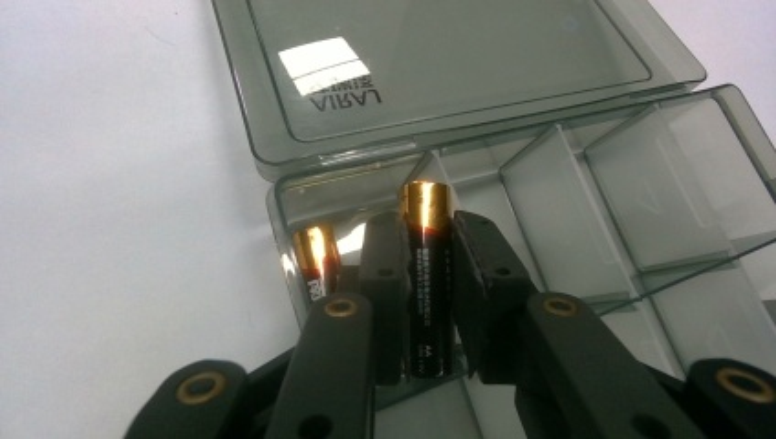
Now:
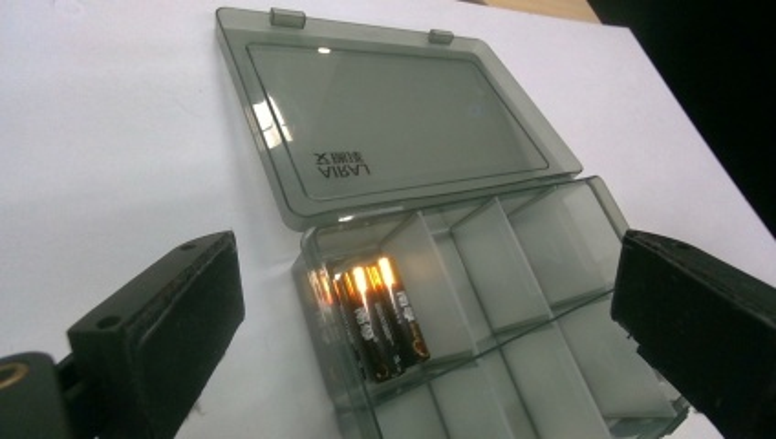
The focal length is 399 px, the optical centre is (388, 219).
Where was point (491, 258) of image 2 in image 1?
[551, 210]
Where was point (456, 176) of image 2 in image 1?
[512, 99]
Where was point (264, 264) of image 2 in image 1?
[252, 222]
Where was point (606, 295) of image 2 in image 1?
[732, 262]
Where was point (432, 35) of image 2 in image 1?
out of view
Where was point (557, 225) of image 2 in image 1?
[656, 160]
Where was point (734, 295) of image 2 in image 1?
on the gripper
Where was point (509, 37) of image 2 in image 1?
out of view
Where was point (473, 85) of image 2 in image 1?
out of view
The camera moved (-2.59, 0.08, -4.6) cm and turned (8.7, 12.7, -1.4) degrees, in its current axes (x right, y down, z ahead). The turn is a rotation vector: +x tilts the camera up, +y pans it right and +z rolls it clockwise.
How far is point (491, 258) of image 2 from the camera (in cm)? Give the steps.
Match in image 1: (551, 210)
Lens distortion: small
Corrected for the turn = (551, 210) rotated by (-8.7, -12.7, 1.4) degrees = (455, 273)
Shift in x = 455 - 491 = -36 px
Pixels from centre = 455 - 388 = 67 px
Depth = (focal length * move right - pixels from centre * move ahead) / shift = (399 * (-2.59) - 67 * (-4.6)) / (-36) = (-1033.41 - (-308.2)) / (-36) = -725.21 / (-36) = 20.1 cm
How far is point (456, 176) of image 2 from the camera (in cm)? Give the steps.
Match in image 1: (512, 99)
Lens distortion: small
Corrected for the turn = (512, 99) rotated by (-8.7, -12.7, 1.4) degrees = (419, 168)
Shift in x = 419 - 456 = -37 px
Pixels from centre = 419 - 388 = 31 px
Depth = (focal length * move right - pixels from centre * move ahead) / shift = (399 * (-2.59) - 31 * (-4.6)) / (-37) = (-1033.41 - (-142.6)) / (-37) = -890.81 / (-37) = 24.1 cm
